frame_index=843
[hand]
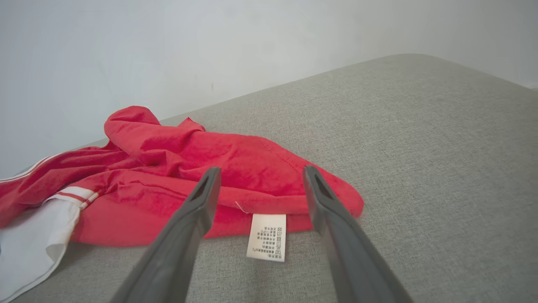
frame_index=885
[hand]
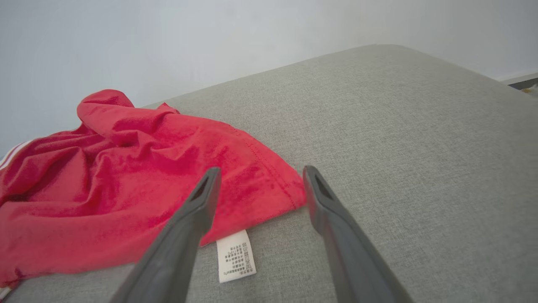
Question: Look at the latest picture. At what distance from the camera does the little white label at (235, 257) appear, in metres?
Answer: 0.151 metres

